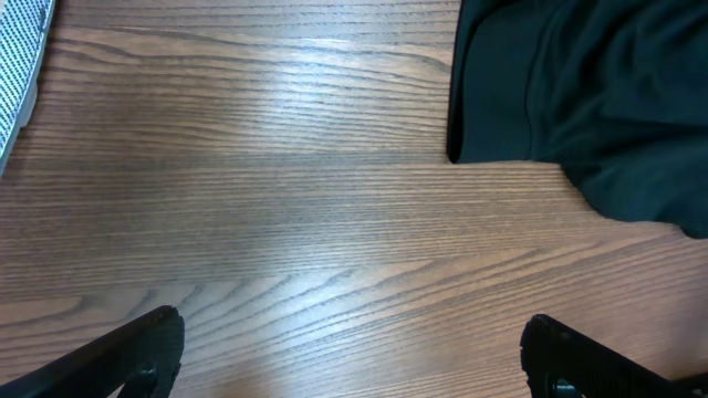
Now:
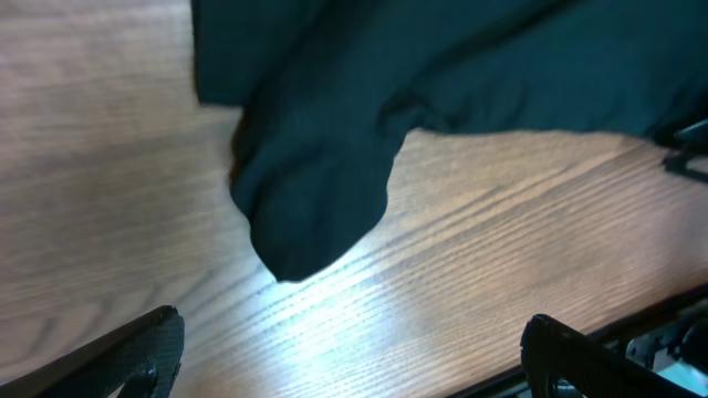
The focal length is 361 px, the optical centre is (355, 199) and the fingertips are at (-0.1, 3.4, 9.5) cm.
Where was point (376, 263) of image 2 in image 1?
[425, 297]
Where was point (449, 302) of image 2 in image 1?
[477, 345]
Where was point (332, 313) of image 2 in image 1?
[376, 335]
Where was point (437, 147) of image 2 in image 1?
[497, 206]
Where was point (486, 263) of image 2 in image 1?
[514, 315]
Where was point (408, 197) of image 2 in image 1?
[465, 243]
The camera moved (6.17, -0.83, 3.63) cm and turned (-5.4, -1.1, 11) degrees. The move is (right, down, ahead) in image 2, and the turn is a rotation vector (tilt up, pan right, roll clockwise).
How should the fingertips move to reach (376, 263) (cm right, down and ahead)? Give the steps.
Same point in image 1: (425, 297)
Lens distortion: small
With the camera's turn undone = (425, 297) rotated by (5.4, 1.1, -11) degrees = (445, 246)
Shift in x = 445 − 376 = 69 px
Pixels from centre = 445 − 355 = 90 px
Depth = (focal length × move right − pixels from centre × move ahead) ÷ shift = (361 × 6.17 − 90 × 3.63) ÷ 69 = (2227.37 − 326.7) ÷ 69 = 1900.67 ÷ 69 = 27.5 cm
Right of the camera = (x − centre x) × depth ÷ focal length = (376 − 355) × 27.5 ÷ 361 = 1.6 cm
Down from the camera = (y − centre y) × depth ÷ focal length = (263 − 199) × 27.5 ÷ 361 = 4.9 cm
From the fingertips = (right, down, depth) − fingertips = (1.6, 4.9, 27.5) − (-0.1, 3.4, 9.5) = (1.7, 1.5, 18.0) cm
Between the fingers? no
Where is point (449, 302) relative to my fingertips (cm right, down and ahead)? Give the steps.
Same point in image 1: (477, 345)
Lens distortion: small
With the camera's turn undone = (477, 345) rotated by (5.4, 1.1, -11) degrees = (503, 282)
Shift in x = 503 − 449 = 54 px
Pixels from centre = 503 − 355 = 148 px
Depth = (focal length × move right − pixels from centre × move ahead) ÷ shift = (361 × 6.17 − 148 × 3.63) ÷ 54 = (2227.37 − 537.24) ÷ 54 = 1690.13 ÷ 54 = 31.3 cm
Right of the camera = (x − centre x) × depth ÷ focal length = (449 − 355) × 31.3 ÷ 361 = 8.2 cm
Down from the camera = (y − centre y) × depth ÷ focal length = (302 − 199) × 31.3 ÷ 361 = 8.9 cm
From the fingertips = (right, down, depth) − fingertips = (8.2, 8.9, 31.3) − (-0.1, 3.4, 9.5) = (8.3, 5.5, 21.8) cm
Between the fingers? no
